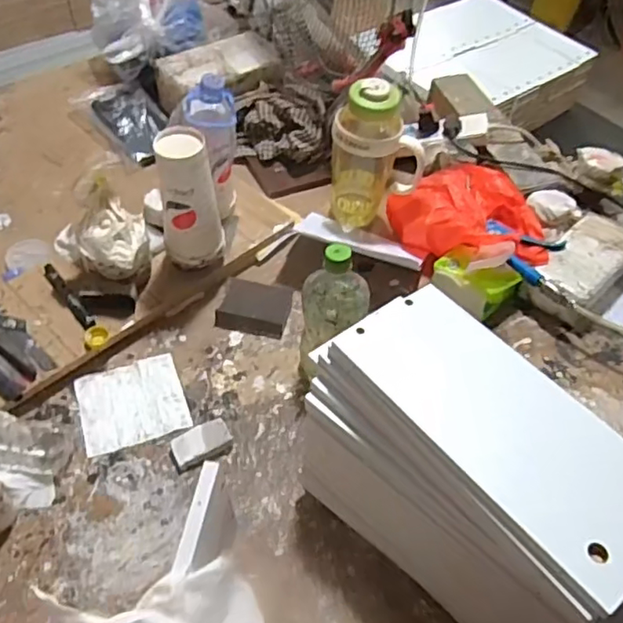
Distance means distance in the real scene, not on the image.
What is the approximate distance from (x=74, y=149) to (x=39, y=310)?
372 millimetres

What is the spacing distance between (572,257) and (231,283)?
516 millimetres

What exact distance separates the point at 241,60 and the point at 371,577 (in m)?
0.896

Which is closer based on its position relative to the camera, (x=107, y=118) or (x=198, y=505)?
(x=198, y=505)

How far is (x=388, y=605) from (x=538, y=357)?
0.420 meters

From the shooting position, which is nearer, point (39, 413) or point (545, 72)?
point (39, 413)

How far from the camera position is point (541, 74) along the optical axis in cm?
236.3

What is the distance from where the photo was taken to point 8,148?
3.386ft

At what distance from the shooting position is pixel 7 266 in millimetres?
874

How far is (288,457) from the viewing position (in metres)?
0.728

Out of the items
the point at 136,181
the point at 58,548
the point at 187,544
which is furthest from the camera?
the point at 136,181

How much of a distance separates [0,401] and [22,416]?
0.106 feet

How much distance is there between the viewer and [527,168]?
1042 mm

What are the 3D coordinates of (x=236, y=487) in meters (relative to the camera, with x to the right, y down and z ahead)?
(-0.086, 0.203, 0.700)

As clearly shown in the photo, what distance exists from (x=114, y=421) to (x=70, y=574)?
0.595 feet

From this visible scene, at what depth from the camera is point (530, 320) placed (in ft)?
2.966

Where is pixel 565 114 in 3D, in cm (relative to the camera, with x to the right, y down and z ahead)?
(107.3, -83.1, 256.3)

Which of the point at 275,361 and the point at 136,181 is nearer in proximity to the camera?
the point at 275,361

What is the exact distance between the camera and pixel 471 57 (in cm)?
248.7

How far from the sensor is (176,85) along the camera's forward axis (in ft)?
3.432

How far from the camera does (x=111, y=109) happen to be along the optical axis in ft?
3.584

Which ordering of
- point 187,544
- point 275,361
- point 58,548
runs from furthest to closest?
1. point 275,361
2. point 58,548
3. point 187,544

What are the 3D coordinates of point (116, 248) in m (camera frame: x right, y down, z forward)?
(-0.250, -0.081, 0.779)
